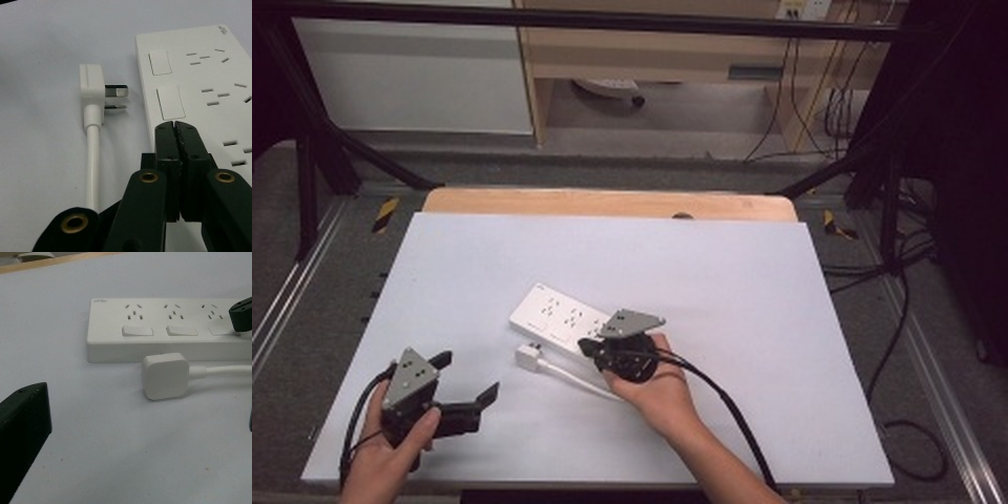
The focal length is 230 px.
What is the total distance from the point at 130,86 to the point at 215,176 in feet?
0.465

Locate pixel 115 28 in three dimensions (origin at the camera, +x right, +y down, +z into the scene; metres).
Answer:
(-0.012, -0.112, 0.267)

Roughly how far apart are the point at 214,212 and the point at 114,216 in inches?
1.13

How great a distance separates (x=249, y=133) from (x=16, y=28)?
0.970 feet

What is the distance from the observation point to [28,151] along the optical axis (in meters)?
0.168

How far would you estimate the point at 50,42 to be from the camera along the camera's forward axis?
26.4cm

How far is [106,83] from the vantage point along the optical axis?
0.672ft

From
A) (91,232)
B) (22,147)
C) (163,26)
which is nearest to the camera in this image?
(91,232)

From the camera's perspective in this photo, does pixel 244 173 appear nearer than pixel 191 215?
No

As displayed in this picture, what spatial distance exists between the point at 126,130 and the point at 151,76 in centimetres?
4.3

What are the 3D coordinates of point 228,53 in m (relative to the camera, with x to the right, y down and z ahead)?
(0.080, -0.057, 0.169)

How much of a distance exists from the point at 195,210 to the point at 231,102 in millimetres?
88

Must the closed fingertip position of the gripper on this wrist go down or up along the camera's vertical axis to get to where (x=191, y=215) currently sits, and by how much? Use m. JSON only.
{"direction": "down", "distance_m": 0.023}

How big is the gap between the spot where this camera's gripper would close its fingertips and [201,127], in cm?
2.7

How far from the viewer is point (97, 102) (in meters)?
0.153

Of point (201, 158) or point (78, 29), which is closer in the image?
point (201, 158)

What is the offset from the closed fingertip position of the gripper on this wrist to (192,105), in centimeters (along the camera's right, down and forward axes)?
(1.9, -1.9, 2.9)

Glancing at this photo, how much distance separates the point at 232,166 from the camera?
0.358ft

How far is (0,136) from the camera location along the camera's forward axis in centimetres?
18.1

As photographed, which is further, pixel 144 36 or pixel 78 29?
pixel 78 29

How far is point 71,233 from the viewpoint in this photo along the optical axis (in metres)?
0.055

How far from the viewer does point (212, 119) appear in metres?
0.130

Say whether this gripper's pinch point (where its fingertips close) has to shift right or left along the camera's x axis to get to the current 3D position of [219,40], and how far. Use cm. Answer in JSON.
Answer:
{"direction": "right", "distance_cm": 5.6}

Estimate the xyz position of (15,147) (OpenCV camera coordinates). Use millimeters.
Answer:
(-78, 15, 172)

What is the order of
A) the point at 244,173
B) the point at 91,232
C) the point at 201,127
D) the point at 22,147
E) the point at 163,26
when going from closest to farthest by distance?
the point at 91,232 → the point at 244,173 → the point at 201,127 → the point at 22,147 → the point at 163,26

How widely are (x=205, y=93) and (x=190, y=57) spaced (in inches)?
1.63

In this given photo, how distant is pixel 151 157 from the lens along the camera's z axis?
0.280 ft
